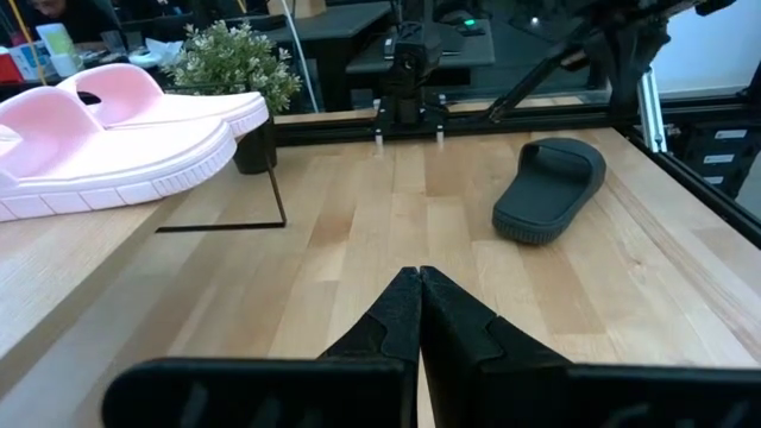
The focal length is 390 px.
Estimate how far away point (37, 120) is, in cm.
27.7
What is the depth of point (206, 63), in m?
0.513
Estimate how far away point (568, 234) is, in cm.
43.1
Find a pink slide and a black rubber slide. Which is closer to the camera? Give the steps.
Pink slide: at (77, 167), depth ≈ 26.2 cm
Black rubber slide: at (559, 180), depth ≈ 48.7 cm
Depths: 26.2 < 48.7
Closer to the camera: pink slide
